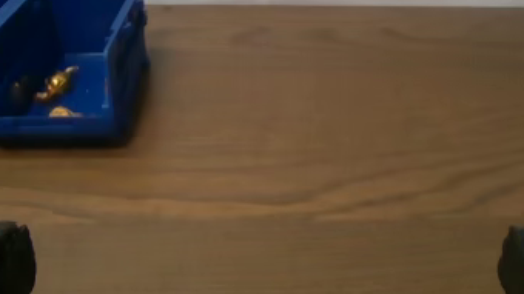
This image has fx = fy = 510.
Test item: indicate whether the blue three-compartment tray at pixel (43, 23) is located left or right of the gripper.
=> left
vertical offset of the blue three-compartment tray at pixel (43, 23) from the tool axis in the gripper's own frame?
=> 9.9 cm down
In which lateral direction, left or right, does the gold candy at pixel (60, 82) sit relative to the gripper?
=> left
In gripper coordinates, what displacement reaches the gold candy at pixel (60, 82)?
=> 19.0 cm left, 14.1 cm down and 30.7 cm forward
